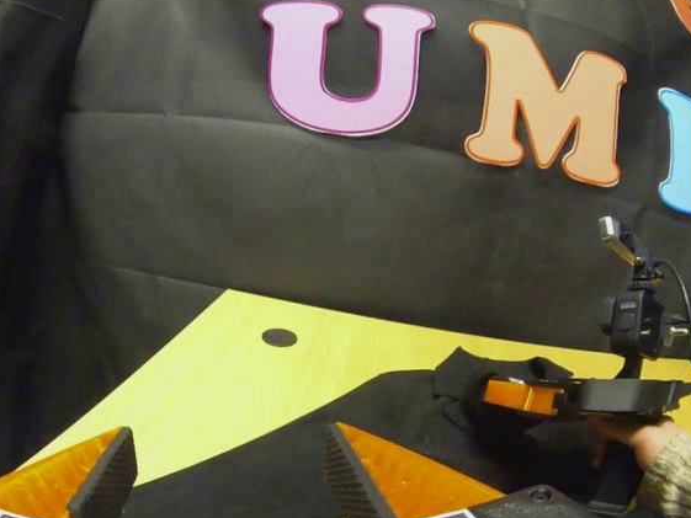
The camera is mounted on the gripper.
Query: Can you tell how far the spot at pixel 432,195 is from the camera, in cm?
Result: 66.6
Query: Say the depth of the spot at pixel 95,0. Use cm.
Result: 56.4
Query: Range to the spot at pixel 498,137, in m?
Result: 0.637
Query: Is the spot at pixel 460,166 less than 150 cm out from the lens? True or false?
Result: True
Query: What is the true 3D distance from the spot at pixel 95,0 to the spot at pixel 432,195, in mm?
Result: 876
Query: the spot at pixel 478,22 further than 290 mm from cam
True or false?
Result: True
